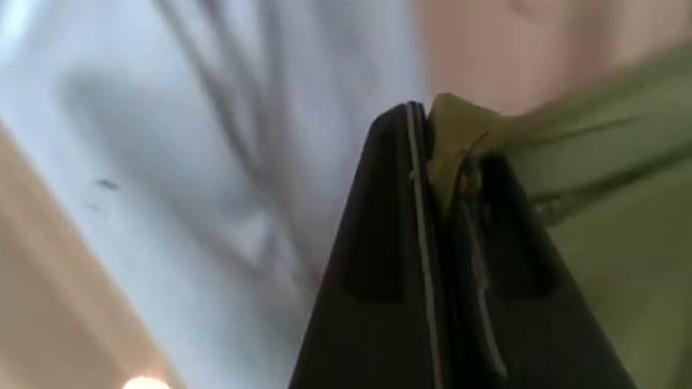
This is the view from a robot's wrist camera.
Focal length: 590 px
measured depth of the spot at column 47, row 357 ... 86.0 cm
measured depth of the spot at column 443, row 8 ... 67.3 cm
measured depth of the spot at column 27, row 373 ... 87.0 cm
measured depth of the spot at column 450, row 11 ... 68.0 cm
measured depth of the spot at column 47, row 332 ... 82.7 cm
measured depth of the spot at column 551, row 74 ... 79.7 cm
